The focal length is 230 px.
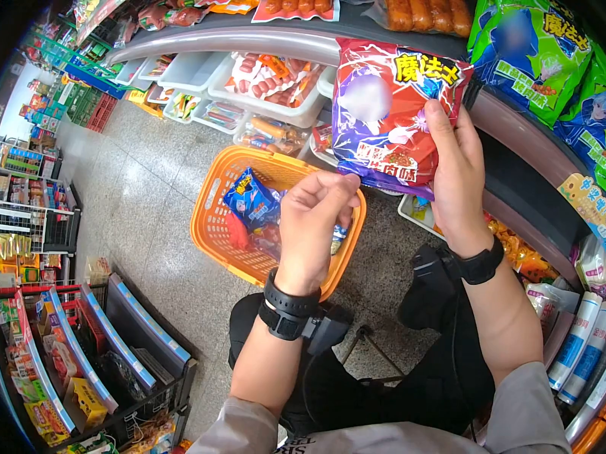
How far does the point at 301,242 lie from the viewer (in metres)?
0.219

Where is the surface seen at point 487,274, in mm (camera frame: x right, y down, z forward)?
(180, 46, 172)

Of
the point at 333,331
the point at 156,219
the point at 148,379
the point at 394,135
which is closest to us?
the point at 394,135

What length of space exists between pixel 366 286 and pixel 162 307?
97.4cm

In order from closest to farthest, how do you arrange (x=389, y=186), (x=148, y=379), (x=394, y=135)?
(x=394, y=135), (x=389, y=186), (x=148, y=379)

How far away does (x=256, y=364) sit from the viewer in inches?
9.84

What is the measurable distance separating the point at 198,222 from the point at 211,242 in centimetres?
6.7

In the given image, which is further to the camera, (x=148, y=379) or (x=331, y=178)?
(x=148, y=379)

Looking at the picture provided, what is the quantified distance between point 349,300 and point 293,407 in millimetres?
482

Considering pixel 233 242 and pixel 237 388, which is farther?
pixel 233 242

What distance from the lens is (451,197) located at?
16.4 cm

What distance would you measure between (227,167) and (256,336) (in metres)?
0.519

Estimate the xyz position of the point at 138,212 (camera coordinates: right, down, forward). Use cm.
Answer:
(-91.3, -8.6, 104.8)

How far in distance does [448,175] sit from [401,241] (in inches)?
23.84

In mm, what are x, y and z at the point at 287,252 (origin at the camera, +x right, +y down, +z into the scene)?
(-16, 25, 232)

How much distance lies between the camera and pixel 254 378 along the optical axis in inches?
9.83

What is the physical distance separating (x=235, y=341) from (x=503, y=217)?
22.63 inches

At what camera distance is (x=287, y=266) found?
0.759 feet

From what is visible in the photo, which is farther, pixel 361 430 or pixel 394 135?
pixel 361 430

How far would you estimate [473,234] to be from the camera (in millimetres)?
169

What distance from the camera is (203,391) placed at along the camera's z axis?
886mm

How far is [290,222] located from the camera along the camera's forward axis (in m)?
0.235

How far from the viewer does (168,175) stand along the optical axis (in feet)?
3.282
